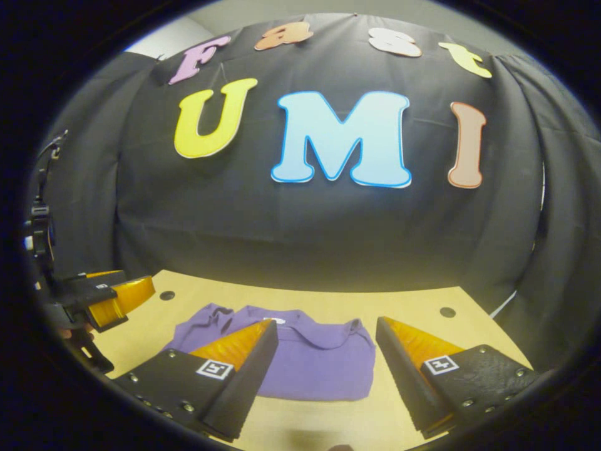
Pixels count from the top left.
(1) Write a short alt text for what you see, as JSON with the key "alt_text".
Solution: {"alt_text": "Fisheye view of gripper fingers over a purple garment on a light wooden table, with colourful letters spelling 'Fast UMI' on a black curtain behind."}
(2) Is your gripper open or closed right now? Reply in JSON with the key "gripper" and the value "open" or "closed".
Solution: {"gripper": "open"}
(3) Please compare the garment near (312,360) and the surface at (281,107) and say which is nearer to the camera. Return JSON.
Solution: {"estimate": "garment near (312,360)"}
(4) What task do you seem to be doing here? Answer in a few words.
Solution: Folding a piece of clothing
